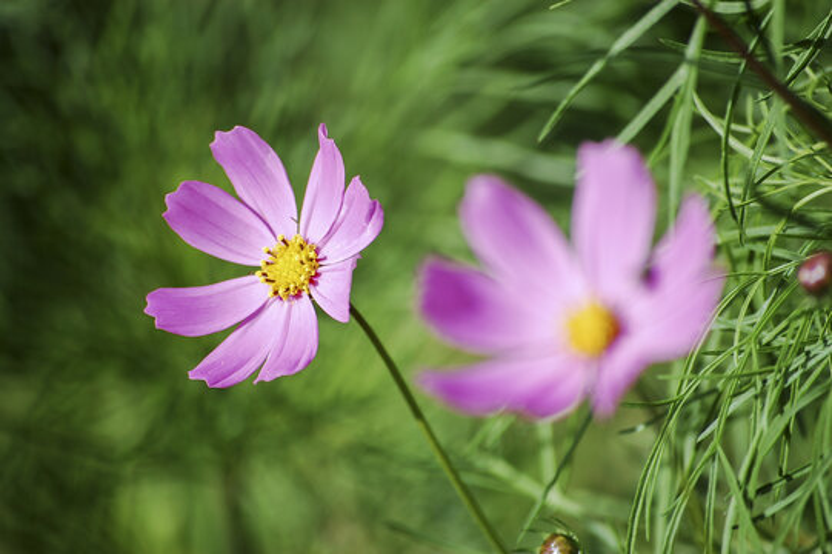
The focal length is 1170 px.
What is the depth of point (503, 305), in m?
0.245
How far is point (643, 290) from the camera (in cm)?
23.4
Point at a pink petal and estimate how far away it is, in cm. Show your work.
Pixel: (512, 387)
Endpoints: (423, 388), (585, 385)
Size in the image = sqrt((585 - 423)^2 + (388 - 385)^2) = 162 px
Physical size ≈ 3.1 cm
Depth = focal length * physical size / size in the image = 1170 * 3.1 / 162 = 22.4 cm
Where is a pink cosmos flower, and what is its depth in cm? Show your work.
Pixel: (568, 293)
Endpoints: (420, 376), (709, 219)
Size in the image = sqrt((709 - 420)^2 + (376 - 219)^2) = 329 px
Physical size ≈ 6.6 cm
Depth = focal length * physical size / size in the image = 1170 * 6.6 / 329 = 23.5 cm
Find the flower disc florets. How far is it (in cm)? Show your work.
Pixel: (289, 266)
Endpoints: (271, 296), (306, 242)
Size in the image = sqrt((306 - 271)^2 + (296 - 242)^2) = 64 px
Physical size ≈ 1.7 cm
Depth = focal length * physical size / size in the image = 1170 * 1.7 / 64 = 31.1 cm
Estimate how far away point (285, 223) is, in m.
0.315
